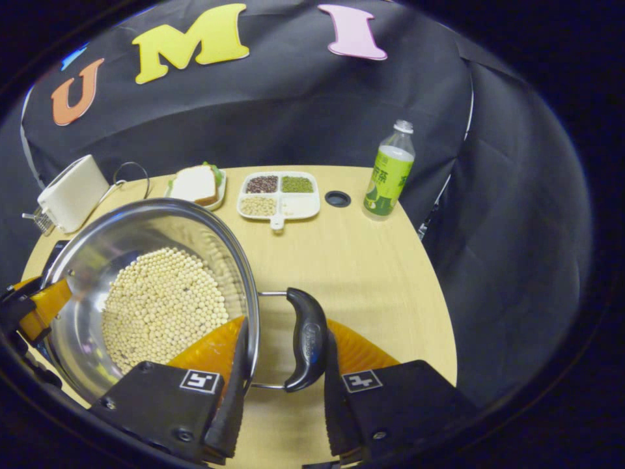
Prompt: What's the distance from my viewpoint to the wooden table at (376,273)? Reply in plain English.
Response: It's roughly 0.315 meters from the lens.

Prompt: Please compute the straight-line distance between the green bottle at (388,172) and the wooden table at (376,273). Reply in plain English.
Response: About 0.182 meters apart.

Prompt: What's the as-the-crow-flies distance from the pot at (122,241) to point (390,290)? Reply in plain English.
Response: About 0.378 meters apart.

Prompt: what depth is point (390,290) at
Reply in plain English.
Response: The depth is 0.294 meters.

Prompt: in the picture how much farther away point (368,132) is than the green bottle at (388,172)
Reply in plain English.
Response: My estimate is 0.265 meters.

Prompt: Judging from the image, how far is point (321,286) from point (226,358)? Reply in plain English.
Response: approx 0.222 meters

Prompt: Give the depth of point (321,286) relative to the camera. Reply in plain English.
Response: 0.293 meters, roughly.

